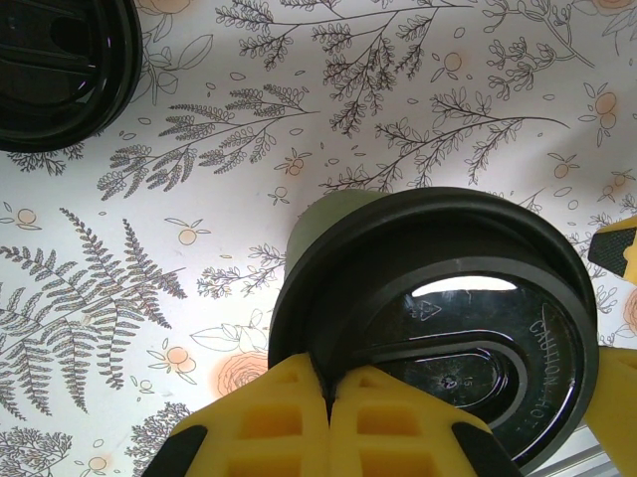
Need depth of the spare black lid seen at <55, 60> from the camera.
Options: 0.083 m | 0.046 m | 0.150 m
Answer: 0.150 m
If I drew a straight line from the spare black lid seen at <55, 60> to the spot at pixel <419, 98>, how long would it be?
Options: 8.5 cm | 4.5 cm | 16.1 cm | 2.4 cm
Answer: 16.1 cm
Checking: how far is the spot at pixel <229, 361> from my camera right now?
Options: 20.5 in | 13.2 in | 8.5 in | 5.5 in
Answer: 8.5 in
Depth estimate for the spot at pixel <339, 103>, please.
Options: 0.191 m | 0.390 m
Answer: 0.191 m
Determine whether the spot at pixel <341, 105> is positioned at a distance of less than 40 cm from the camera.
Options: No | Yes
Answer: Yes
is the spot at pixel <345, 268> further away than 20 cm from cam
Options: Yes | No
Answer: No
